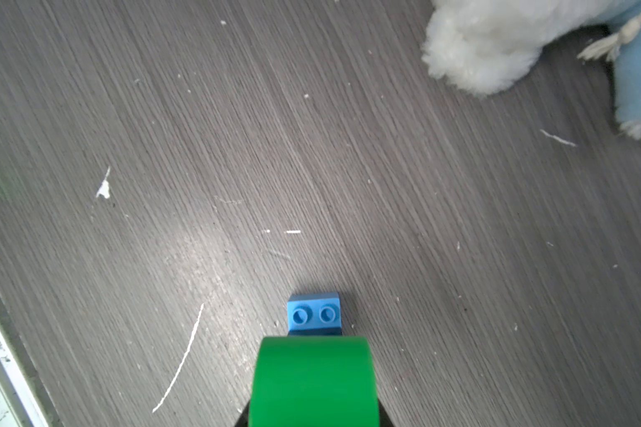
Would a student be correct in claiming the camera is closer to the blue brick near (x=315, y=309) than to the green curved brick near (x=313, y=413)?
Answer:
no
For an observer way out past the blue brick near (x=315, y=309) and the green curved brick near (x=313, y=413), facing the camera, which would be the background object, the blue brick near (x=315, y=309) or the green curved brick near (x=313, y=413)?
Answer:
the green curved brick
